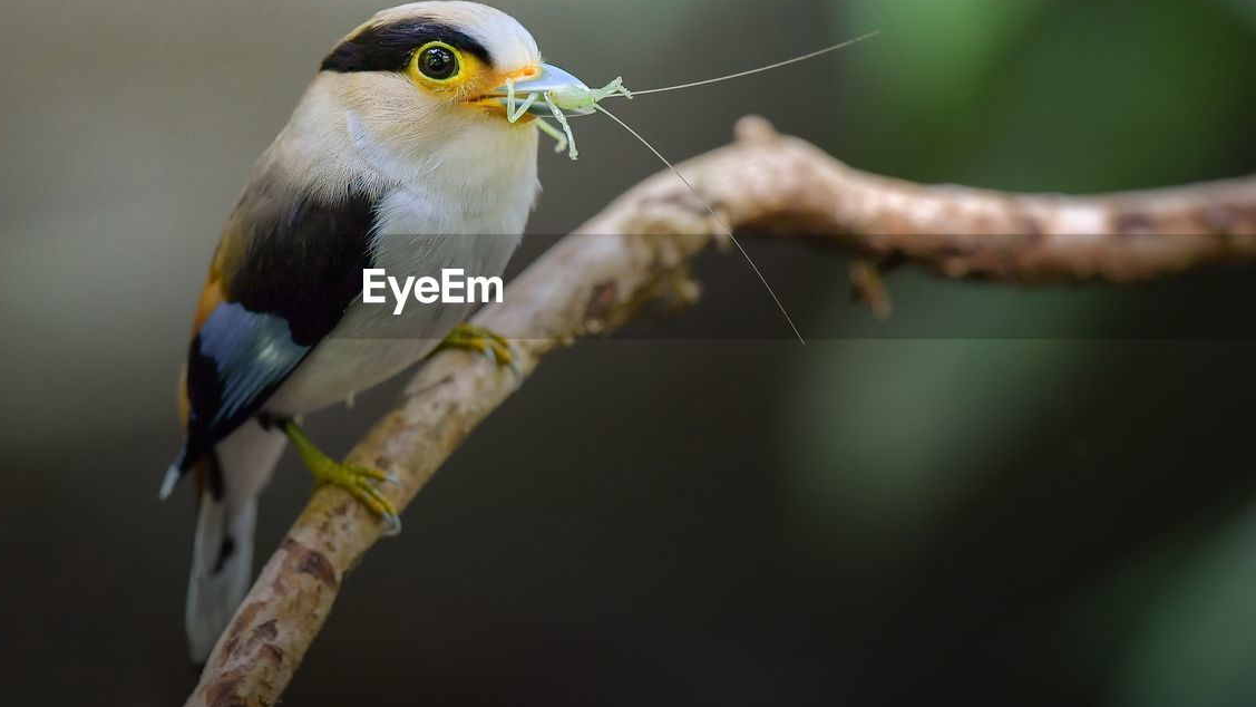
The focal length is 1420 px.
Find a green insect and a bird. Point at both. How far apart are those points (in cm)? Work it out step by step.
Green insect: pixel (590, 100), depth ≈ 27.3 cm
Bird: pixel (314, 241), depth ≈ 28.5 cm
Difference across the image ≈ 6.1 cm
Depth difference = 28.5 - 27.3 = 1.2 cm
Distance = √(difference across the image² + depth difference²) = √(6.1² + 1.2²) = 6.2 cm
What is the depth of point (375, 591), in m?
0.361
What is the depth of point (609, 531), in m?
0.371
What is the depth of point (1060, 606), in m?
0.376
